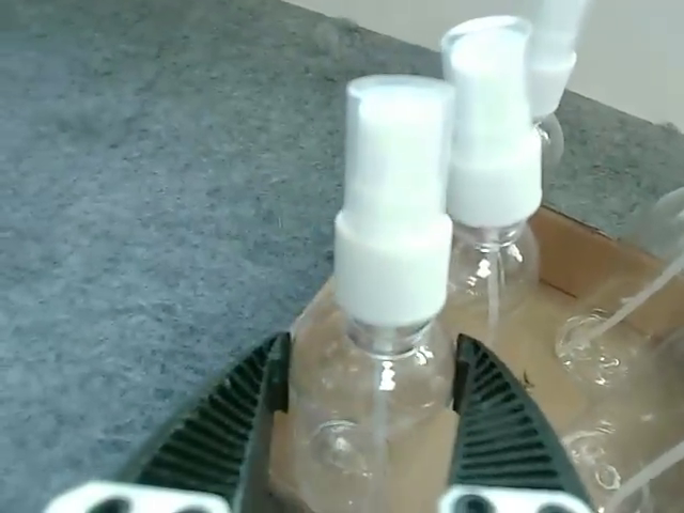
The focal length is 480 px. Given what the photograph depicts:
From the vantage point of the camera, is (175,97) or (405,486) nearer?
(405,486)

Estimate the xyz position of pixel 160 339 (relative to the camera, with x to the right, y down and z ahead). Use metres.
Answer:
(-0.083, 0.035, 0.208)

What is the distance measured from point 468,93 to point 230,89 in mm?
257

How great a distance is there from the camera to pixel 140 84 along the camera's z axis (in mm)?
315

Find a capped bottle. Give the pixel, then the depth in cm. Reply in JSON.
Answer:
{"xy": [374, 363], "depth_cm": 10.0}

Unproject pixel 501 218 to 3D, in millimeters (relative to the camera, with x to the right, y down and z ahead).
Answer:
(35, -9, 114)

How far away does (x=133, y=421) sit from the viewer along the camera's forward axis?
0.614ft

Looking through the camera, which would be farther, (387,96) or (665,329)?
(665,329)

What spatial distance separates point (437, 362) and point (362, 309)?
0.090 feet

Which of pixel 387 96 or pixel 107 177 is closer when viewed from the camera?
pixel 387 96

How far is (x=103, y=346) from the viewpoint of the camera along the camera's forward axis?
20.5 cm

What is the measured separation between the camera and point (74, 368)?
0.20 m

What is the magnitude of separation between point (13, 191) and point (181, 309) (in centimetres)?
12.2

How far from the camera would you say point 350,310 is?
91 mm

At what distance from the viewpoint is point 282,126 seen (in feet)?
0.98

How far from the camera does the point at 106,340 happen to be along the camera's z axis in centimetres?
20.7

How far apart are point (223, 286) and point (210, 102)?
0.14 metres

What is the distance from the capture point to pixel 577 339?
21.8 cm
